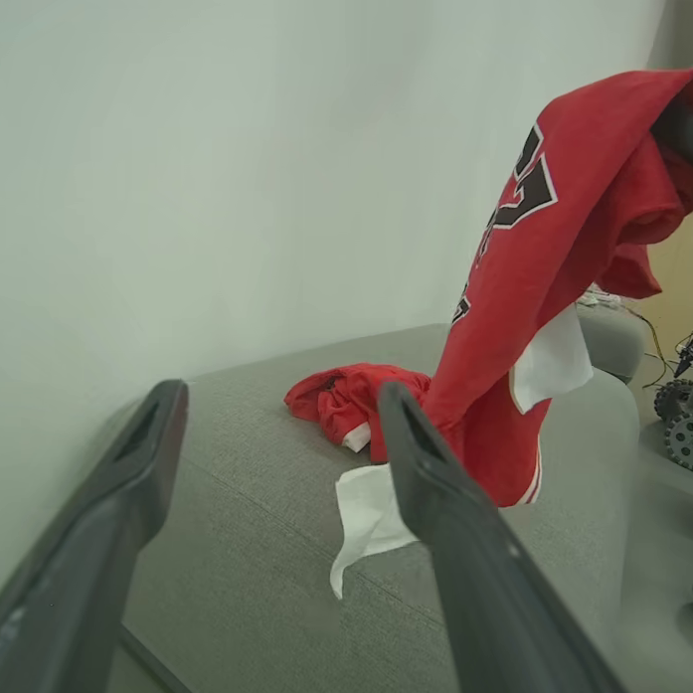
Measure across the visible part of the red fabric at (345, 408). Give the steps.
Physical size ≈ 8.9 cm
Edge pixels: (329, 438), (372, 363)
Apparent size = sqrt((372 - 329)^2 + (438 - 363)^2) = 86 px
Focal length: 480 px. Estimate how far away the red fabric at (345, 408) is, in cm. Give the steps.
Depth = focal length * physical size / apparent size = 480 * 8.9 / 86 = 49.7 cm
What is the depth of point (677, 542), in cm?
105.2
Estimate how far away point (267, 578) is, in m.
0.41
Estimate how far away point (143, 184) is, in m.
0.55
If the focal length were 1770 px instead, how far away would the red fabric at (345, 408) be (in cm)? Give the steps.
Depth = focal length * physical size / apparent size = 1770 * 8.9 / 86 = 183.2 cm
